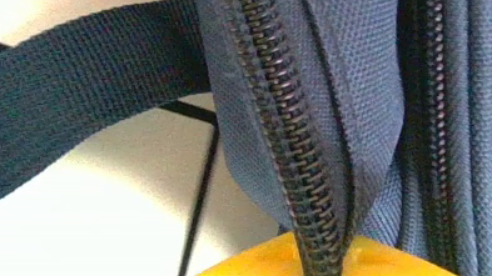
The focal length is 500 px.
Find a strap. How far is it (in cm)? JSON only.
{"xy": [60, 105], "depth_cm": 11.0}
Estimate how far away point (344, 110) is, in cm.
7.3
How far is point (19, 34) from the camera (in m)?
0.116
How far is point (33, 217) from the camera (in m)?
0.116
